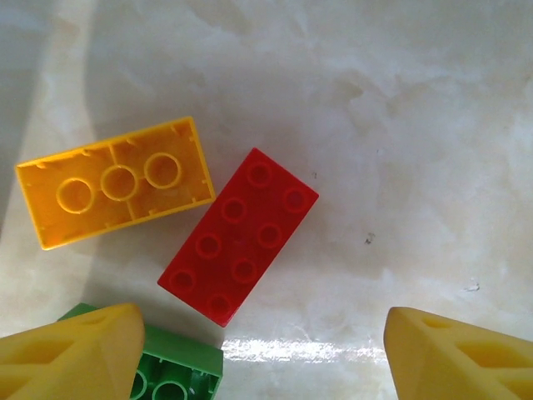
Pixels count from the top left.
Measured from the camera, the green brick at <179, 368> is 5 inches away.
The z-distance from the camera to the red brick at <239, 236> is 5 inches.
